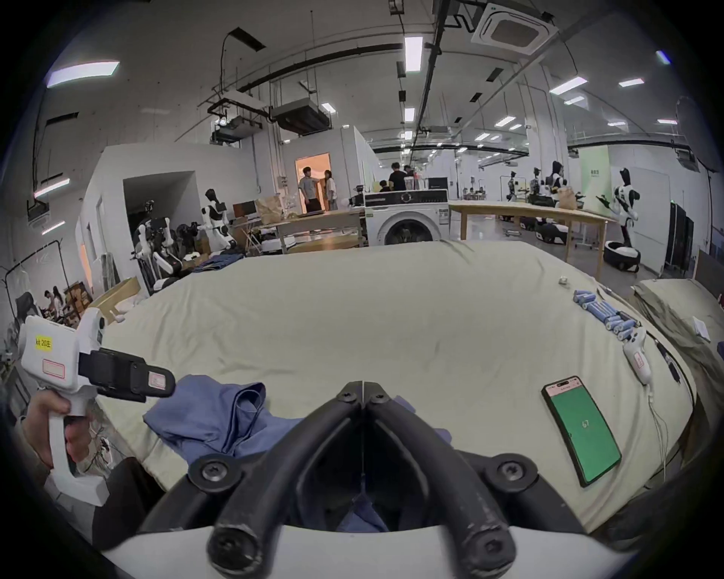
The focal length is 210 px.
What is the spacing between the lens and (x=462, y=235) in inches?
55.46

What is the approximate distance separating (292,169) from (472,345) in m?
7.075

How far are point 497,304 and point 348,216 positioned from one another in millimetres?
1332

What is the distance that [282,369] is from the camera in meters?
0.322

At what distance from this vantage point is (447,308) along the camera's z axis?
17.56 inches

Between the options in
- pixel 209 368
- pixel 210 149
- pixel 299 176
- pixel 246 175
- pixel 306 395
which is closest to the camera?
pixel 306 395

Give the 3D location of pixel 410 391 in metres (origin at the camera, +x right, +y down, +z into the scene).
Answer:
(0.065, 0.137, 0.263)

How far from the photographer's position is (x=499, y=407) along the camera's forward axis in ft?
0.686

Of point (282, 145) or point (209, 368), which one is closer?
point (209, 368)

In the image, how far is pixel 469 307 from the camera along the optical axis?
1.438 ft

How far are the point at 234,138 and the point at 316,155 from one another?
253.7 cm

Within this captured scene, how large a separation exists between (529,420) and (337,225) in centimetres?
165.7

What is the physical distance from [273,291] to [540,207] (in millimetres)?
1903

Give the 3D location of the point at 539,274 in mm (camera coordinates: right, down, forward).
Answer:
(573, -50, 540)

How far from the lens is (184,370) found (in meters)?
0.311

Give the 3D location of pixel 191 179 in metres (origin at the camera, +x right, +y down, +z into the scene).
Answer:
(-4.042, -2.618, 3.559)

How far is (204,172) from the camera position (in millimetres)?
3781

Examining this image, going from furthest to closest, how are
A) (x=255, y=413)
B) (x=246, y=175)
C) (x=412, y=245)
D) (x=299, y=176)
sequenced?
(x=299, y=176) → (x=246, y=175) → (x=412, y=245) → (x=255, y=413)

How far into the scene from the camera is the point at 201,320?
498 millimetres

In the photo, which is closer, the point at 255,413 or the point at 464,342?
the point at 255,413

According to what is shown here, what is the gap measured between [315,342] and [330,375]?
0.096m

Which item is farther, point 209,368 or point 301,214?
point 301,214

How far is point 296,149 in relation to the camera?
5.515m
